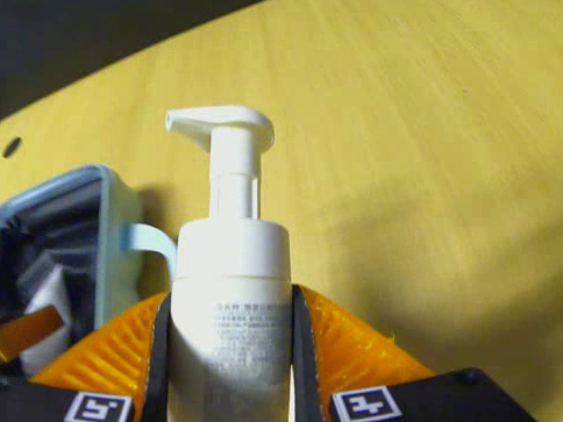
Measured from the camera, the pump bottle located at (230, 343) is 113mm away.
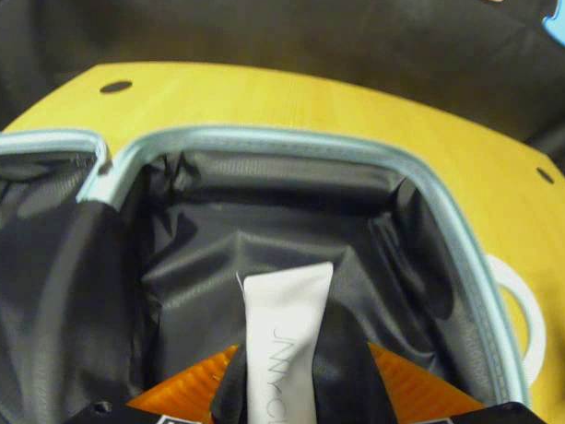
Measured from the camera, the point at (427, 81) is 483mm away.
